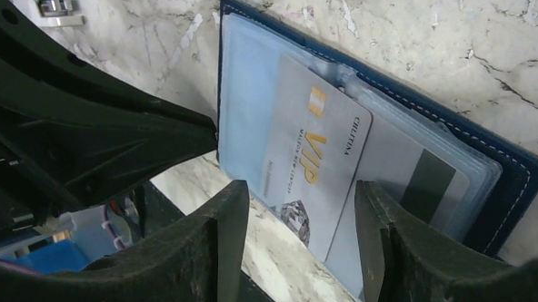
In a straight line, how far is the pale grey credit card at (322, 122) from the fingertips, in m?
0.029 meters
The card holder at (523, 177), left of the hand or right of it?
right
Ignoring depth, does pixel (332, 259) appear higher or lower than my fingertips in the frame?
lower
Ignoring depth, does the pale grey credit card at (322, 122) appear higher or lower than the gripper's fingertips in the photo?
higher
